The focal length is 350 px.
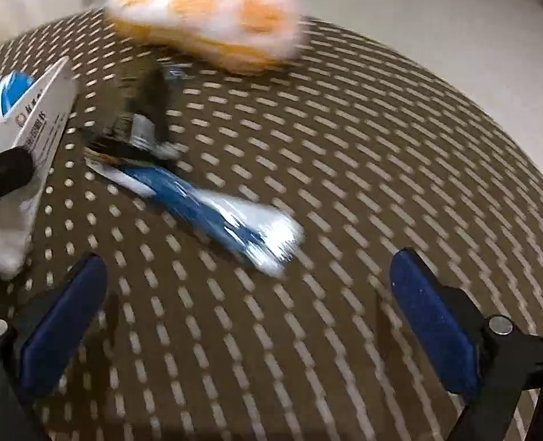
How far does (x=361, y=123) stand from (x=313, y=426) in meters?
0.136

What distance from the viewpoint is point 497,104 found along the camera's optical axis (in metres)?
1.203

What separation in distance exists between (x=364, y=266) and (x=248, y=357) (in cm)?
5.6

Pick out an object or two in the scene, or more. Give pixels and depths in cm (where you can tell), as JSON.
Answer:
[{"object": "flattened blue-and-white wrapper", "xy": [213, 219], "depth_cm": 13.6}, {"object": "carton", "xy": [30, 122]}, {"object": "crumpled dark wrapper", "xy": [147, 110], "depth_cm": 15.1}, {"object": "orange-and-white plastic bag", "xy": [207, 22], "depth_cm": 16.0}]

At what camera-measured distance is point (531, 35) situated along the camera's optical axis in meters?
1.496

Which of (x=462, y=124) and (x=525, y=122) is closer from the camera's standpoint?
(x=462, y=124)

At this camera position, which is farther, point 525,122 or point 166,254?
point 525,122

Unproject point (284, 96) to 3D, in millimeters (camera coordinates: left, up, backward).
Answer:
(-7, 63, -174)

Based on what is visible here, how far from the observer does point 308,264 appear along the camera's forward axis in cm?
13.6

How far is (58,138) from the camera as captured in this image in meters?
0.164

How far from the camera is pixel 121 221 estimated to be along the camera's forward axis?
144 mm

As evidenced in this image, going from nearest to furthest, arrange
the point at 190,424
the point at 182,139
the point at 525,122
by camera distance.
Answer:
the point at 190,424 → the point at 182,139 → the point at 525,122

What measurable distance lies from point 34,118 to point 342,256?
0.159m

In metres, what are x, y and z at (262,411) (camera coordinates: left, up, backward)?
(0.002, -0.069, -0.113)

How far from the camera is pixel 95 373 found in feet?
0.380

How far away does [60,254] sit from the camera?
0.448 ft

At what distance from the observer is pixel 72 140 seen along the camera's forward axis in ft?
0.545

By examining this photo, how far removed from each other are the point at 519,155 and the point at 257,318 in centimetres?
16.0
